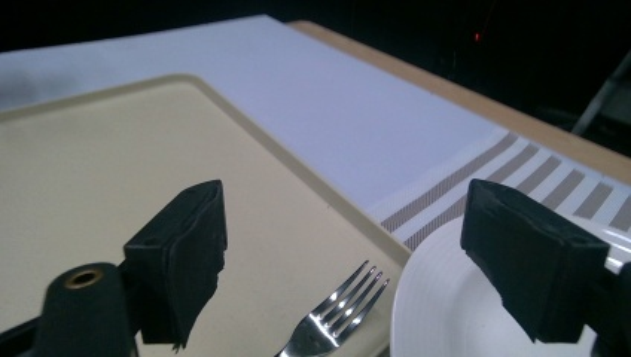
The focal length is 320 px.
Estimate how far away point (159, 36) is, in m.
0.528
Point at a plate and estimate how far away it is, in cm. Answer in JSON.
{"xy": [453, 322], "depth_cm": 17.0}
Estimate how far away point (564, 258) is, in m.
0.062
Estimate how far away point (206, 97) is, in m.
0.378
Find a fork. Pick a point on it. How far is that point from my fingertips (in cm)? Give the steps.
Where the fingertips would meet: pixel (340, 197), depth ≈ 11.2 cm
Fork: pixel (323, 330), depth ≈ 18.1 cm
Ahead = object depth - fingertip depth = 18.1 - 11.2 = 6.9 cm
Right of the fingertips ≈ -0.4 cm
Down from the fingertips ≈ 7.9 cm
Total distance = √(ahead² + right² + down²) = √(6.9² + (-0.4)² + 7.9²) = 10.5 cm
